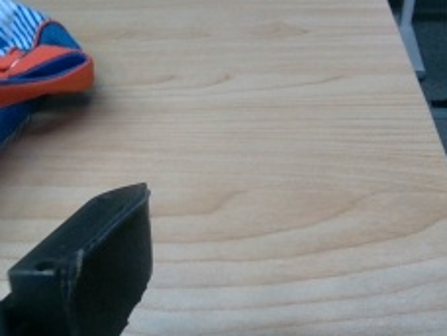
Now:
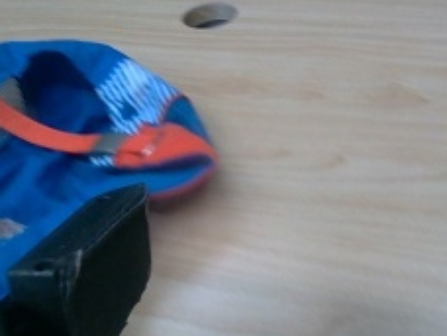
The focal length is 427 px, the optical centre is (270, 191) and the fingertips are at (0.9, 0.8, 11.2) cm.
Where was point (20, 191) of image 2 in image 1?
out of view
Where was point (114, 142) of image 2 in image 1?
out of view
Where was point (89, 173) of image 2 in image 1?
out of view
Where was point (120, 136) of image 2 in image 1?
out of view
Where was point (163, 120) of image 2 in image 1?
[35, 45]
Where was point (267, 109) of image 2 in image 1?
[153, 47]
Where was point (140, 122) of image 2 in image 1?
[8, 49]
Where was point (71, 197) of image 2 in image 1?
out of view
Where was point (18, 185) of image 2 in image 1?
out of view
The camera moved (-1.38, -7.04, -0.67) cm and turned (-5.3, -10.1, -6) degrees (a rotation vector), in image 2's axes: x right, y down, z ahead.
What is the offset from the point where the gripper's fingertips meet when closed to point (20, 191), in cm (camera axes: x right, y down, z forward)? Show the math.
Same point in image 1: out of view, so can't triangulate
Estimated depth ~ 23.5 cm
Right of the camera = (x - centre x) * depth / focal length = (20 - 270) * 23.5 / 427 = -13.8 cm
Down from the camera = (y - centre y) * depth / focal length = (191 - 191) * 23.5 / 427 = 0.0 cm
Offset = (right, down, depth) - fingertips = (-13.8, 0.0, 23.5) - (0.9, 0.8, 11.2) = (-14.7, -0.8, 12.3) cm
Is that point where the fingertips would close? no
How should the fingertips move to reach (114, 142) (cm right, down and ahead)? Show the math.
Same point in image 1: out of view, so can't triangulate
Estimated depth ~ 23.3 cm
Right of the camera = (x - centre x) * depth / focal length = (114 - 270) * 23.3 / 427 = -8.5 cm
Down from the camera = (y - centre y) * depth / focal length = (142 - 191) * 23.3 / 427 = -2.7 cm
Offset = (right, down, depth) - fingertips = (-8.5, -2.7, 23.3) - (0.9, 0.8, 11.2) = (-9.4, -3.5, 12.1) cm
Is that point where the fingertips would close? no
